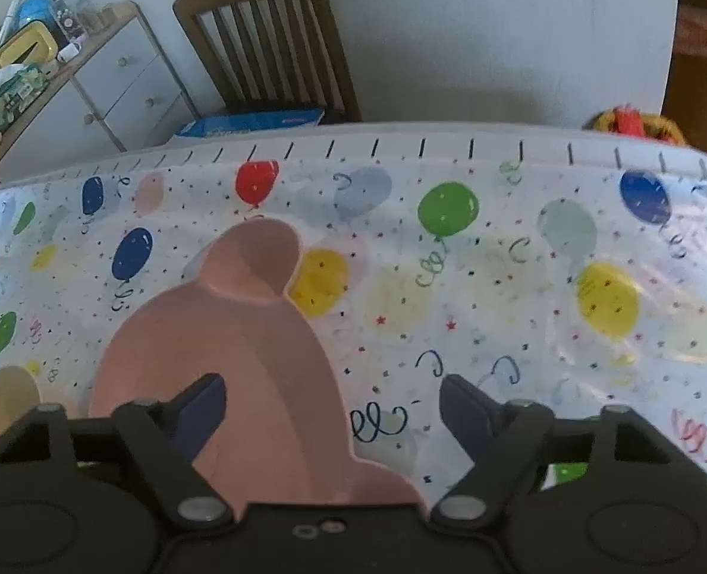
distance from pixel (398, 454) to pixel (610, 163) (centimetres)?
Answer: Roughly 24.8 centimetres in a straight line.
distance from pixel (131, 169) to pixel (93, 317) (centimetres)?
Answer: Roughly 19.1 centimetres in a straight line.
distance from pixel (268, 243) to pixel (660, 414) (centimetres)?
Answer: Roughly 25.0 centimetres in a straight line.
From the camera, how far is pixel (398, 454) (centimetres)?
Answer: Roughly 21.2 centimetres.
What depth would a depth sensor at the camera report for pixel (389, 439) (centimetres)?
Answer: I'd estimate 21.8 centimetres.
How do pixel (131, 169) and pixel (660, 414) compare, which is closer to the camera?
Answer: That's pixel (660, 414).
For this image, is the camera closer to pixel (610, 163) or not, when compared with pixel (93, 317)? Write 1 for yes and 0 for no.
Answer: 1
